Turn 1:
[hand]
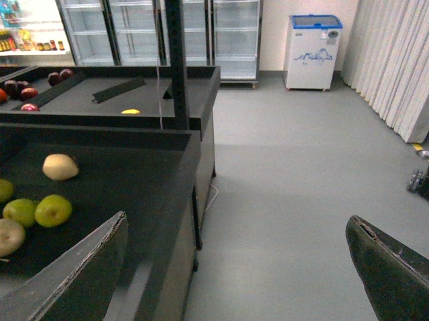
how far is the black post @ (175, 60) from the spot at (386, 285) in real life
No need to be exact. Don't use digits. Eighty-four centimetres.
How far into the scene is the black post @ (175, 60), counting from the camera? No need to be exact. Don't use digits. Eighty-two centimetres.
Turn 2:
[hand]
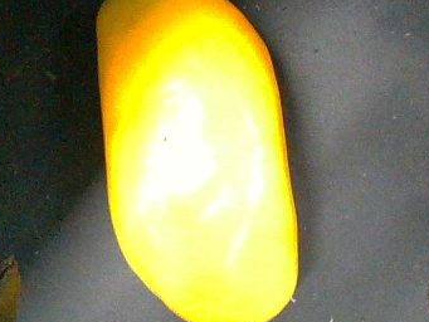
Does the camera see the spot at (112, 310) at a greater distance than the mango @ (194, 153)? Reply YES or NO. YES.
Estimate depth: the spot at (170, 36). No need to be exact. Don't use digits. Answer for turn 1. Eighty centimetres.
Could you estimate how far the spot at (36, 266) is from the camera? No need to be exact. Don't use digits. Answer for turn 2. Twenty-one centimetres.
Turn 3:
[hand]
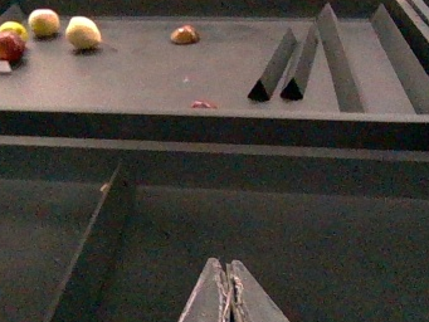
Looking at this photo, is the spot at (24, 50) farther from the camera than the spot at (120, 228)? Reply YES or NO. YES.
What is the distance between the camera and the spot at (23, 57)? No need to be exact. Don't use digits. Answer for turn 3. One hundred twenty-four centimetres.
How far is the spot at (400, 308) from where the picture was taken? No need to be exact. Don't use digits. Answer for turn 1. Seven centimetres.
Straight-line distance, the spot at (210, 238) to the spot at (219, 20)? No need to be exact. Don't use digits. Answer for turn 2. Six centimetres.
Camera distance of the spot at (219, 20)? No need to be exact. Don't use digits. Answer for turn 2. Fifteen centimetres.
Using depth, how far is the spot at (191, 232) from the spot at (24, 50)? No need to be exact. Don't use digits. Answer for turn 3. Seventy-nine centimetres.
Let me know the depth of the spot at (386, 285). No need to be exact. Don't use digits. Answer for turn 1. Eight centimetres.
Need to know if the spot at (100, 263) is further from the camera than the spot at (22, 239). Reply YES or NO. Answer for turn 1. NO.
